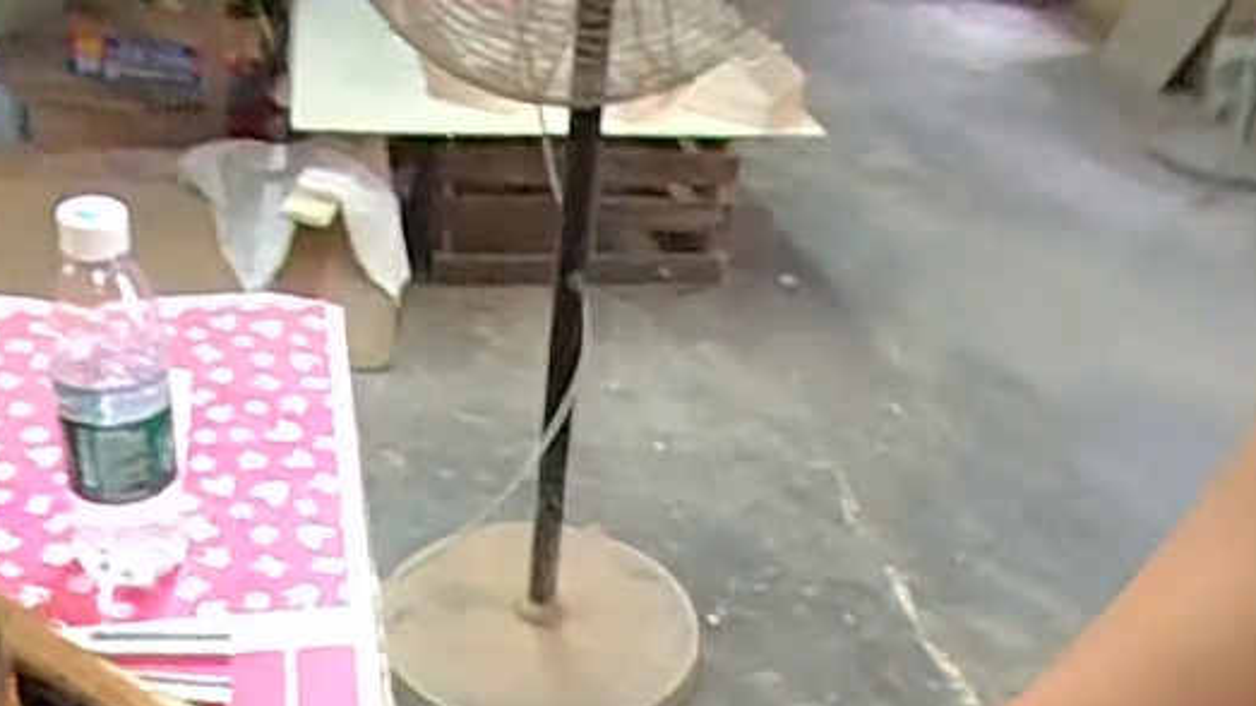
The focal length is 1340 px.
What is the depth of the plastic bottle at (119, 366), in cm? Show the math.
Endpoints: (87, 194), (136, 587)
Physical size ≈ 22.1 cm
Apparent size = √((136 - 87)² + (587 - 194)²) = 396 px
Depth = focal length × physical size / apparent size = 1340 × 22.1 / 396 = 74.8 cm
